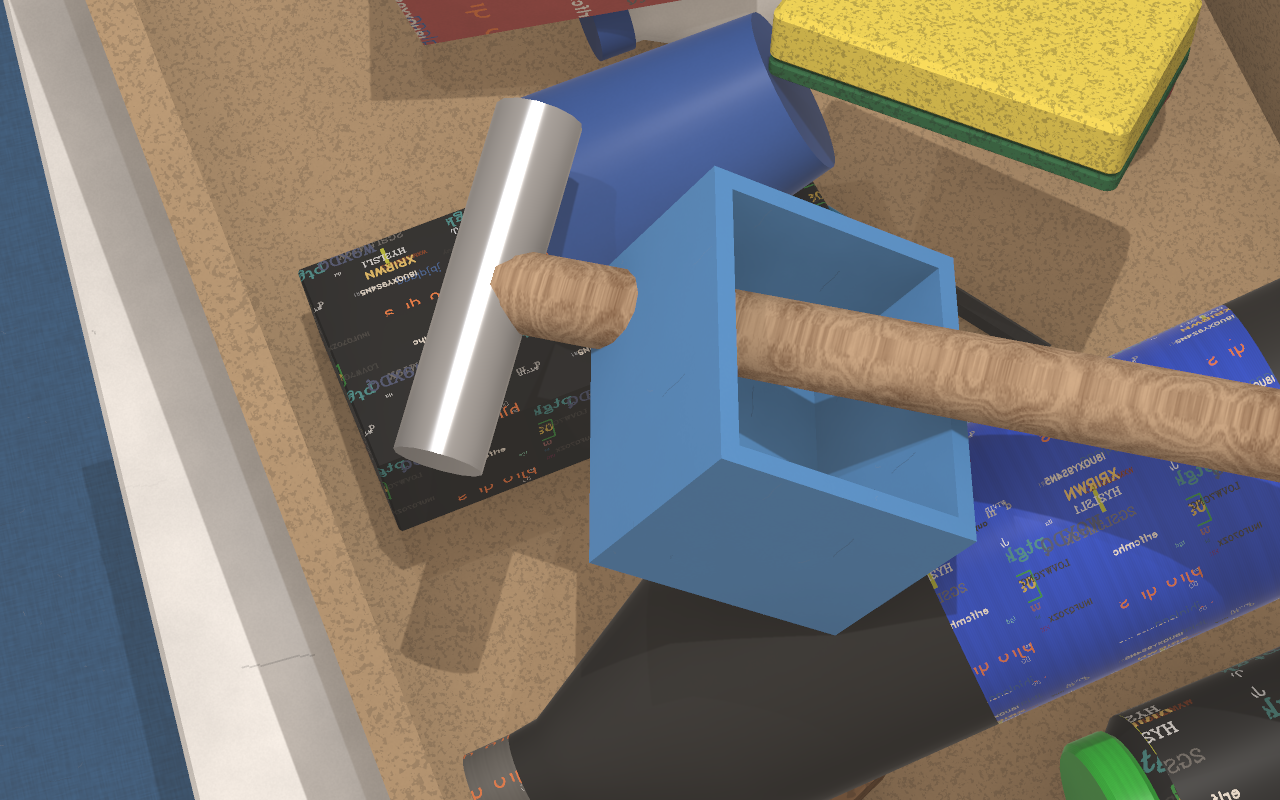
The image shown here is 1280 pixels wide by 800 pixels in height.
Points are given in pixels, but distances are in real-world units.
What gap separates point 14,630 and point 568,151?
104.6cm

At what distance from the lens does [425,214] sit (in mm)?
936

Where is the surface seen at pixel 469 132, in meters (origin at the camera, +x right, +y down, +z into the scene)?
(-0.063, -0.099, 0.946)

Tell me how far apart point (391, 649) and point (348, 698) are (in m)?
0.02

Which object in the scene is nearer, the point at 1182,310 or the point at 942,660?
the point at 942,660

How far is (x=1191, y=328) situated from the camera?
76.7cm

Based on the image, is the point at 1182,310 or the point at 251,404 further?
the point at 1182,310

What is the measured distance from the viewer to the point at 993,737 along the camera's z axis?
881 millimetres

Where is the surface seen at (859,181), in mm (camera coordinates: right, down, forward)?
(81, -81, 943)

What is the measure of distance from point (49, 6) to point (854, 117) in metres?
0.30

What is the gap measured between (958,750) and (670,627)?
164mm

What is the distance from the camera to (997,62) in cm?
76.5

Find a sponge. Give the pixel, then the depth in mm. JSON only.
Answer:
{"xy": [999, 71], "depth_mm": 762}

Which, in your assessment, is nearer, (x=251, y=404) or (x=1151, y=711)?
(x=251, y=404)

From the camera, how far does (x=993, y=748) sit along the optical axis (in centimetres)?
88.0

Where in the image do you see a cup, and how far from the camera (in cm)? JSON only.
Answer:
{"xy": [680, 133], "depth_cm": 79.7}

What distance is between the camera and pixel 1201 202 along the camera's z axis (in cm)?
94.2

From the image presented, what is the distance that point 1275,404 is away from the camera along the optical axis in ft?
2.22

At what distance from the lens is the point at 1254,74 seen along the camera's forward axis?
948 millimetres
